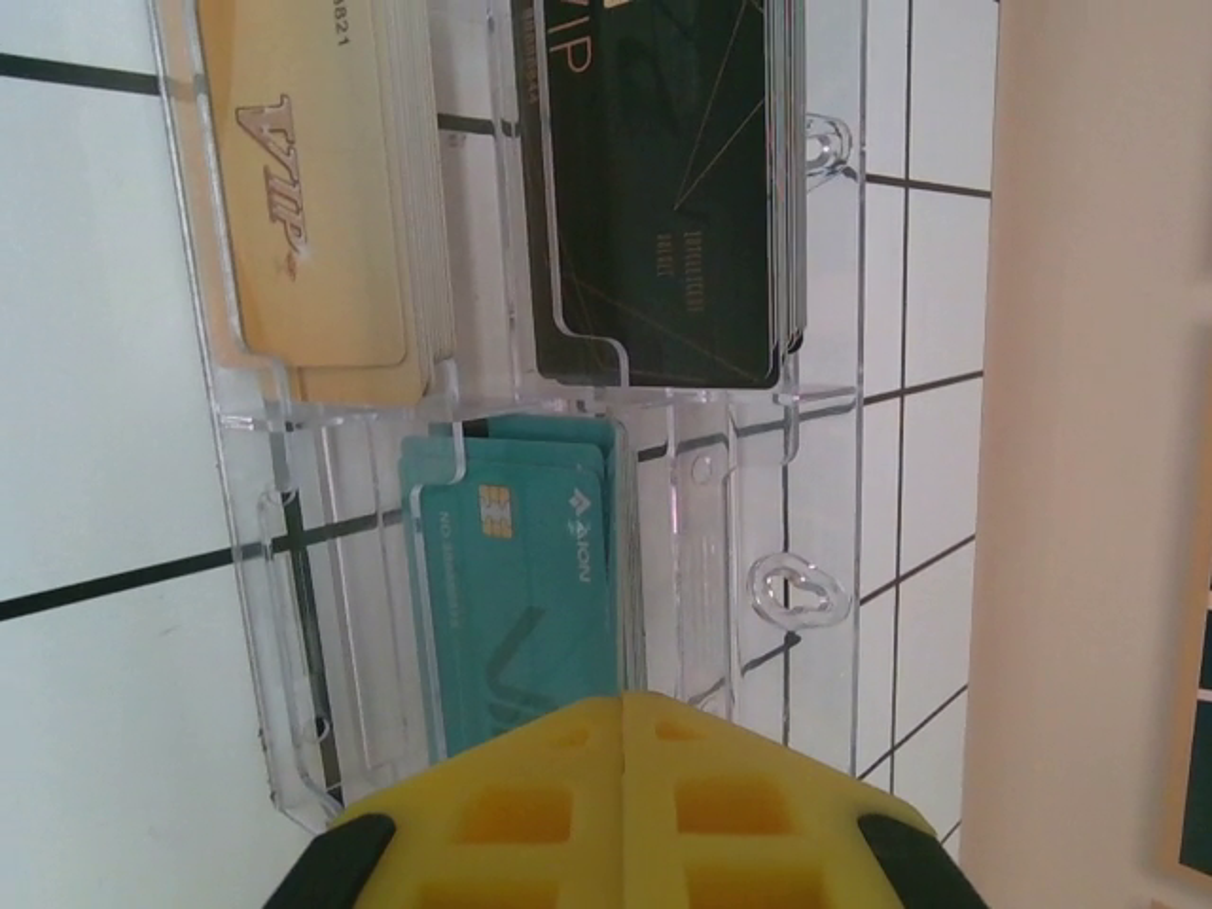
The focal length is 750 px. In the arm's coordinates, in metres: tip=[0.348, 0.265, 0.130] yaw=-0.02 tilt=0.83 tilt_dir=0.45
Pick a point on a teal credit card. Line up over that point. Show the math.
Teal credit card: at (516, 538)
Going straight down, the gripper lands at: (278, 573)
Gap right in the image ≈ 0.027 m
Gap up in the image ≈ 0.013 m
Image right, in the arm's axes = (cos(yaw), sin(yaw)) = (cos(-0.02), sin(-0.02)) = (1.000, -0.020)
Image up, in the arm's axes = (-sin(yaw), cos(yaw)) = (0.020, 1.000)
Move = gap right × image right + gap up × image up = 0.027 × (1.000, -0.020) + 0.013 × (0.020, 1.000) = (0.027, 0.012) m
Target = tip + move = (0.348, 0.265) + (0.027, 0.012) = (0.375, 0.277) m
Length of the move = √(0.027² + 0.012²) = 0.030 m
Already lined up (within 0.02 m)? 0.030 ≥ 0.02, so no
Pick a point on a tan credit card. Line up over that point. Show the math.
Tan credit card: at (292, 67)
Going straight down, the gripper lands at: (278, 573)
Gap right in the image ≈ -0.004 m
Gap up in the image ≈ 0.101 m
Image right, in the arm's axes = (cos(yaw), sin(yaw)) = (cos(-0.02), sin(-0.02)) = (1.000, -0.020)
Image up, in the arm's axes = (-sin(yaw), cos(yaw)) = (0.020, 1.000)
Move = gap right × image right + gap up × image up = -0.004 × (1.000, -0.020) + 0.101 × (0.020, 1.000) = (-0.002, 0.101) m
Target = tip + move = (0.348, 0.265) + (-0.002, 0.101) = (0.346, 0.366) m
Length of the move = √((-0.002)² + 0.101²) = 0.101 m
Already lined up (within 0.02 m)? 0.101 ≥ 0.02, so no
